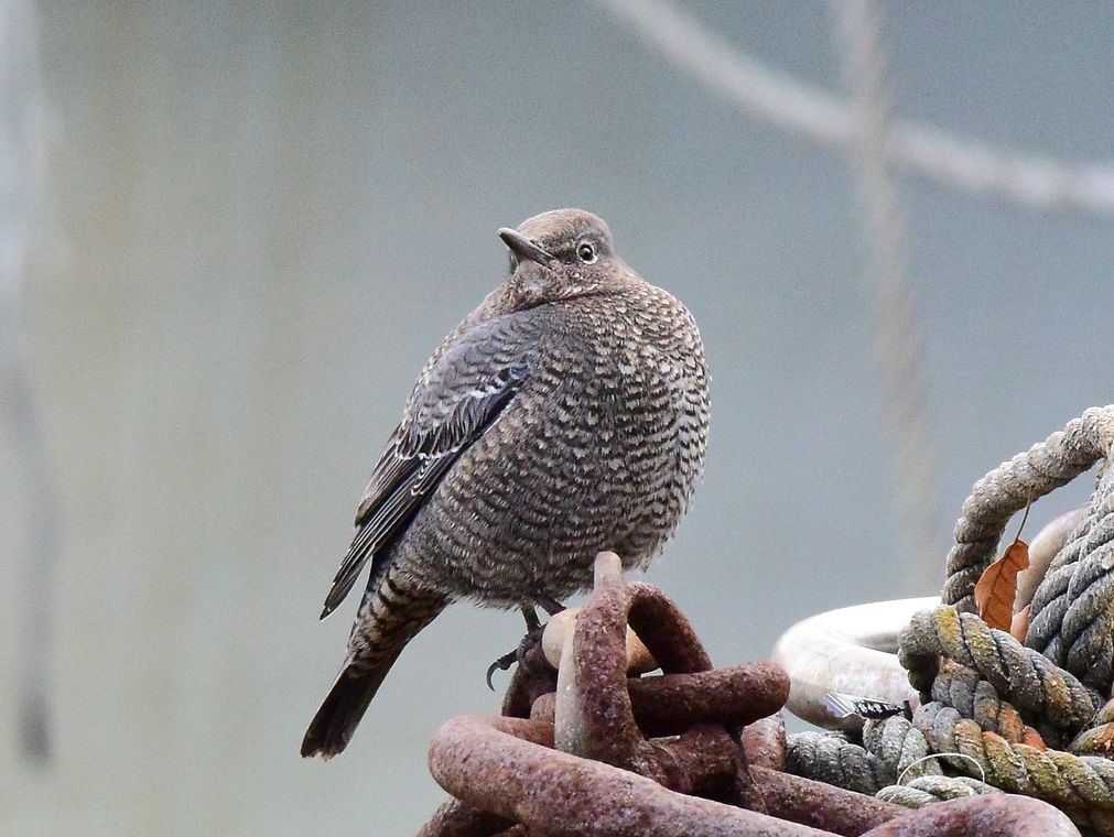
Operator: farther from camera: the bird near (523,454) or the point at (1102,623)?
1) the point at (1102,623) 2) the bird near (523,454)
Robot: 2
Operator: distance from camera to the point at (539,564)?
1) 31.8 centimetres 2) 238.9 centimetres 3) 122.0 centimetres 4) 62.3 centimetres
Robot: 4
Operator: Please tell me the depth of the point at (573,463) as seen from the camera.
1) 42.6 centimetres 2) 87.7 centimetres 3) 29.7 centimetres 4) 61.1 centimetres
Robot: 4
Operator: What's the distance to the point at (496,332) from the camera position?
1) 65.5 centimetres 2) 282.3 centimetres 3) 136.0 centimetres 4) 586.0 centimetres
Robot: 1
